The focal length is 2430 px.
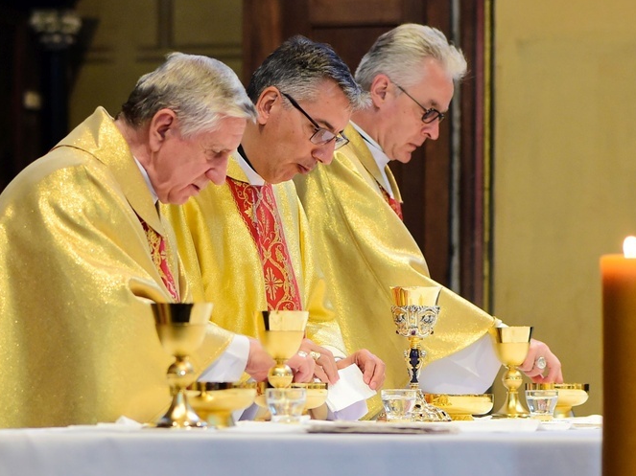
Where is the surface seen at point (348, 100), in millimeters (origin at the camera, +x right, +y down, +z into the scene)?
(86, -389, 6840)

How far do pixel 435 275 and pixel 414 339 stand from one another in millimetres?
5728

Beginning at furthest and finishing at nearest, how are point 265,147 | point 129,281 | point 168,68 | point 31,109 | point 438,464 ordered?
point 31,109, point 265,147, point 168,68, point 129,281, point 438,464

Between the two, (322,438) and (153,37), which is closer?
(322,438)

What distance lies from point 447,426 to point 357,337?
3.69 meters

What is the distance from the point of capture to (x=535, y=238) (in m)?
10.9

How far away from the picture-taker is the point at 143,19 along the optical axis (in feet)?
62.0

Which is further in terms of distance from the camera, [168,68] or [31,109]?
[31,109]

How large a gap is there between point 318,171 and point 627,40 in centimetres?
338

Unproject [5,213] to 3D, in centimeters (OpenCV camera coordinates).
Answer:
(-66, -5, 512)

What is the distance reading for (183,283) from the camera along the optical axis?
6.09 metres

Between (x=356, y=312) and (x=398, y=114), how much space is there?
2.65ft

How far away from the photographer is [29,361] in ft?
16.2

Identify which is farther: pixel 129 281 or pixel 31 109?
pixel 31 109

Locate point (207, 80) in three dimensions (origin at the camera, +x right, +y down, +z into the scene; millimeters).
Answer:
(-257, -366, 5654)

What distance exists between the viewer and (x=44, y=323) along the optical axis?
4.91 meters

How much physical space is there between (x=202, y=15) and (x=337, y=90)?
40.0ft

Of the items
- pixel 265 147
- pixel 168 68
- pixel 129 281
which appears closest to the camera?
pixel 129 281

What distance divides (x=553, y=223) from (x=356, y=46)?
1.20 meters

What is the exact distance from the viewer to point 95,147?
18.1 ft

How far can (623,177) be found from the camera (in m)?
10.8

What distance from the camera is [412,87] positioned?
808 centimetres

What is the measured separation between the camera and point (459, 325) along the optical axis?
24.0 feet
